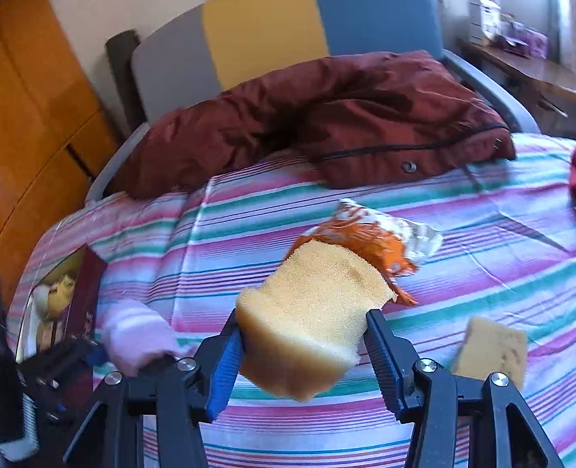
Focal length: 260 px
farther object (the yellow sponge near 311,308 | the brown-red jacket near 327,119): The brown-red jacket.
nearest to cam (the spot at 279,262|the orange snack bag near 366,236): The orange snack bag near 366,236.
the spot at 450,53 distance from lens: 57.3 cm.
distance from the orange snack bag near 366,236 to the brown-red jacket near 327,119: 18.1 cm.
